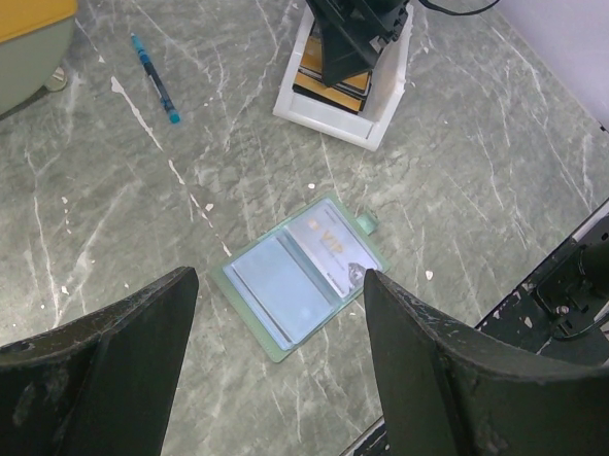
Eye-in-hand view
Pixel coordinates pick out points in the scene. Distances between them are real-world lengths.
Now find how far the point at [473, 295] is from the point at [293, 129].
My estimate is 0.274 meters.

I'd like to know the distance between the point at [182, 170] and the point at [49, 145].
approx 0.123 meters

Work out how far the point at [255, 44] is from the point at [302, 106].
Somewhere around 0.127 meters.

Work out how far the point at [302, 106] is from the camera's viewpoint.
0.426 meters or so.

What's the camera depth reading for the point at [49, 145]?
Close to 0.371 meters.

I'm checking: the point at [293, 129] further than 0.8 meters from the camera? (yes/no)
no

